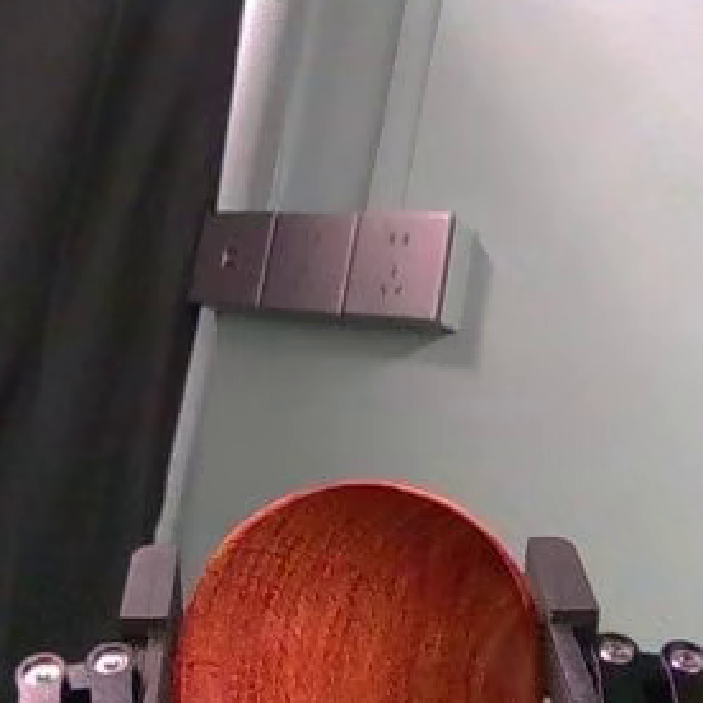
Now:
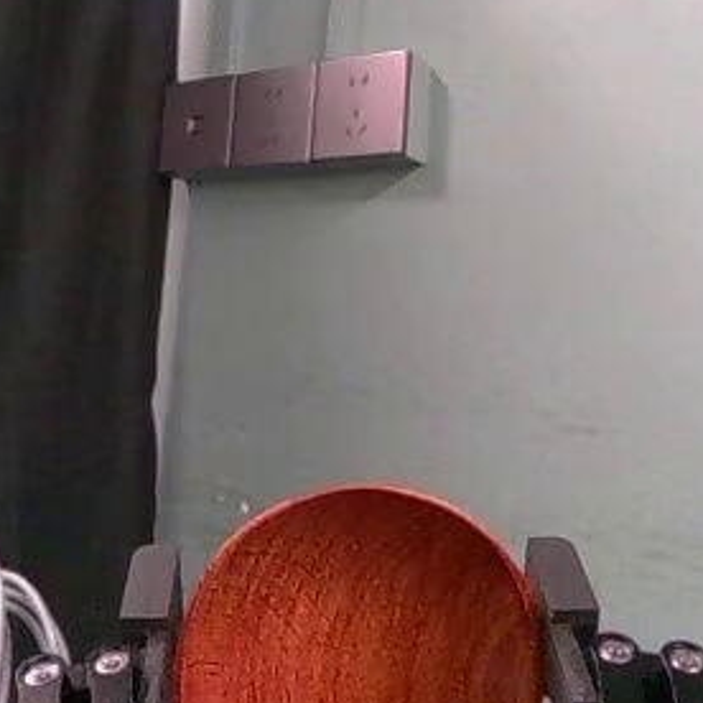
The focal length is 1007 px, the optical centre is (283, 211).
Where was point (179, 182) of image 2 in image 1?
[207, 312]
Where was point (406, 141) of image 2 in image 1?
[441, 306]
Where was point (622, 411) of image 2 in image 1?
[642, 628]
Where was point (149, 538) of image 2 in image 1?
hidden
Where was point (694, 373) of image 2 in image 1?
out of view
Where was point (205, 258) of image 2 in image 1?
[224, 394]
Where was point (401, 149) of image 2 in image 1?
[435, 314]
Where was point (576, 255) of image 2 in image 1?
[607, 453]
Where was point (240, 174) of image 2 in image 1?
[269, 315]
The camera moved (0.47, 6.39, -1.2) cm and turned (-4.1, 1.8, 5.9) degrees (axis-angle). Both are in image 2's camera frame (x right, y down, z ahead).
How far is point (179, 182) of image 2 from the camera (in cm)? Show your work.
Same point in image 1: (207, 312)
Lens distortion: small
Corrected for the turn = (207, 312) rotated by (4.1, -1.8, -5.9) degrees = (183, 249)
Disparity in y = 249 - 182 = 67 px
Pixels from centre = 249 - 211 = 38 px
Depth = (focal length * move down - pixels from centre * move ahead) / disparity = (1007 * 6.39 - 38 * (-1.2)) / 67 = (6434.73 - (-45.6)) / 67 = 6480.33 / 67 = 96.7 cm
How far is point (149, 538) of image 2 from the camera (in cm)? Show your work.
Same point in image 1: hidden, so can't triangulate
Depth ~ 88.7 cm
